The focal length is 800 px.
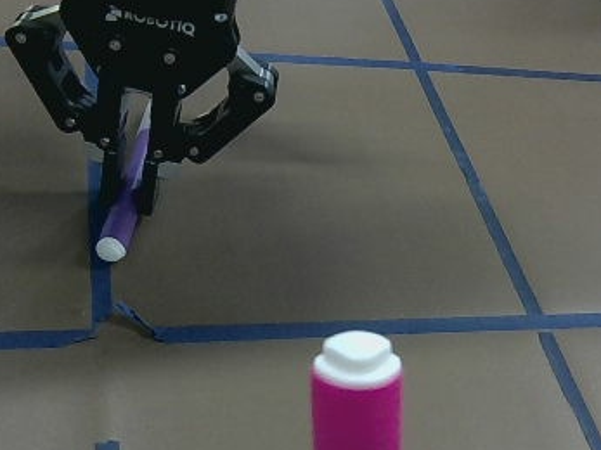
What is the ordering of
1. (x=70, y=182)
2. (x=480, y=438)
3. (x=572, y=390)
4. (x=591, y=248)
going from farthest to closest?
1. (x=591, y=248)
2. (x=70, y=182)
3. (x=572, y=390)
4. (x=480, y=438)

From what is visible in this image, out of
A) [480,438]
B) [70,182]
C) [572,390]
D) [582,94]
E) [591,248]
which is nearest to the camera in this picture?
[480,438]

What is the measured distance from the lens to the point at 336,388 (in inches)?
5.35

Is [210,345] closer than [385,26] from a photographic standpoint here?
Yes

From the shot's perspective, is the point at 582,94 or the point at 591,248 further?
the point at 582,94

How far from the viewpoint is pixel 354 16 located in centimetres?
64.0

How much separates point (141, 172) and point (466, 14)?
14.09 inches

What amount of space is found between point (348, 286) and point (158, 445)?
5.53 inches

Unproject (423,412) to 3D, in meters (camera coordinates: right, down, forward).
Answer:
(0.061, 0.093, 0.395)

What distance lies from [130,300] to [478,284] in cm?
19.7

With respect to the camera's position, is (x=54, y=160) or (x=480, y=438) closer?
(x=480, y=438)

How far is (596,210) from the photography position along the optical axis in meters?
0.532

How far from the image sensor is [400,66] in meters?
0.604

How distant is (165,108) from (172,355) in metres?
0.120

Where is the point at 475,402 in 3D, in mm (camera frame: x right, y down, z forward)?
(89, 90, 406)

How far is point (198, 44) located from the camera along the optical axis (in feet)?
1.177

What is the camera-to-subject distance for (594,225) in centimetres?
52.0

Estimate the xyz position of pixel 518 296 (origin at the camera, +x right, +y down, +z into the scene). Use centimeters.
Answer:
(12.6, 4.2, 46.2)

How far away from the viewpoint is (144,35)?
353mm

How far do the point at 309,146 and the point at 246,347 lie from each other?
0.166 meters

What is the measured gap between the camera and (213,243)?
1.461ft

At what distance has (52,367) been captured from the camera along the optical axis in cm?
37.1

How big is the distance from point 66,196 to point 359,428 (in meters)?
0.344
